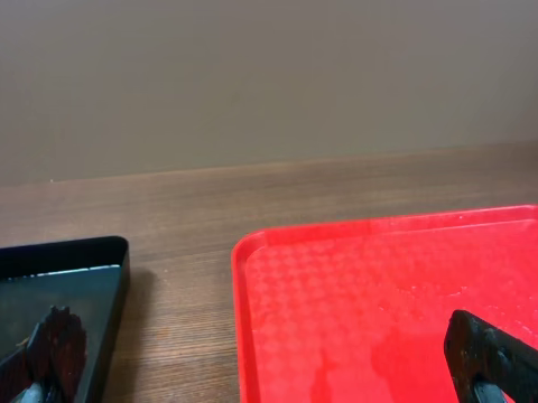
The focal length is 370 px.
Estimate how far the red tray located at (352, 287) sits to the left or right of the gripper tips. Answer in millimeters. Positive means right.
85
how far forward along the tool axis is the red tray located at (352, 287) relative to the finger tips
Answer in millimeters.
209
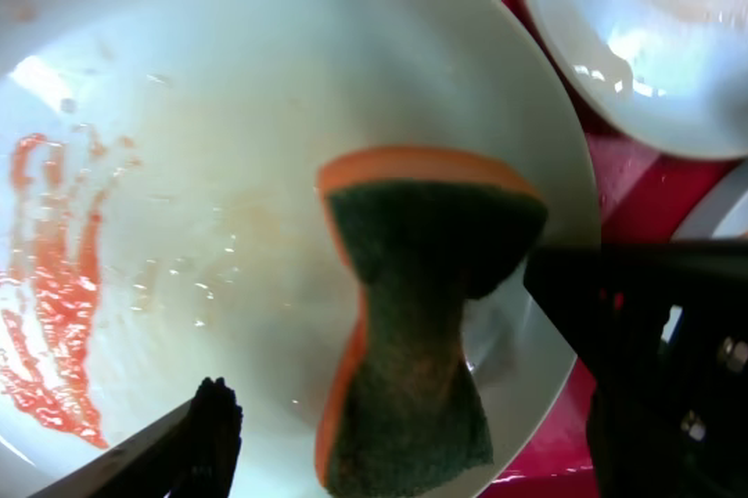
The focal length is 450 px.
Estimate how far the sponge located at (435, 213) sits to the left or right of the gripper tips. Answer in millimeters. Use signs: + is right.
6
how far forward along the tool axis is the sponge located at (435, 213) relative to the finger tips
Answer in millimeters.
19
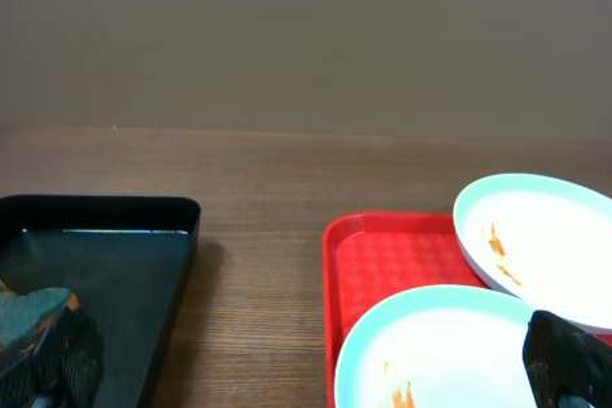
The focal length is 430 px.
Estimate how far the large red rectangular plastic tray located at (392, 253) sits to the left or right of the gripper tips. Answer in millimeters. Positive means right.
72
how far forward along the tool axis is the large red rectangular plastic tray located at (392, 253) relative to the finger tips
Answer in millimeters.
249
